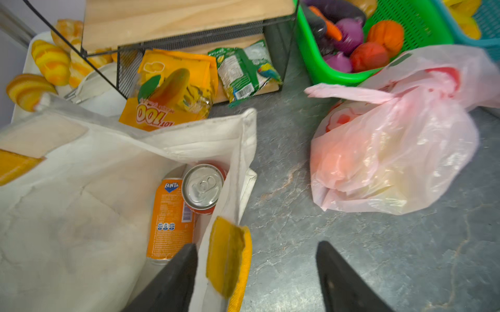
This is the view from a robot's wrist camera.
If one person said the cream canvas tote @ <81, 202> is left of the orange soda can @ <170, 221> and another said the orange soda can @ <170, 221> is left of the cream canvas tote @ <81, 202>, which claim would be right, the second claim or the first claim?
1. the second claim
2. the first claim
2
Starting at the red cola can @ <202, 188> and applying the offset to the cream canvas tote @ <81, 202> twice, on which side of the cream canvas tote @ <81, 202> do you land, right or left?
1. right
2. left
2
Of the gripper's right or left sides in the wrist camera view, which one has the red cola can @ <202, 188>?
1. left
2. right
1
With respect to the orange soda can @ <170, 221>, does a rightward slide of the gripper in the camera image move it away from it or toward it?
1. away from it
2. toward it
1
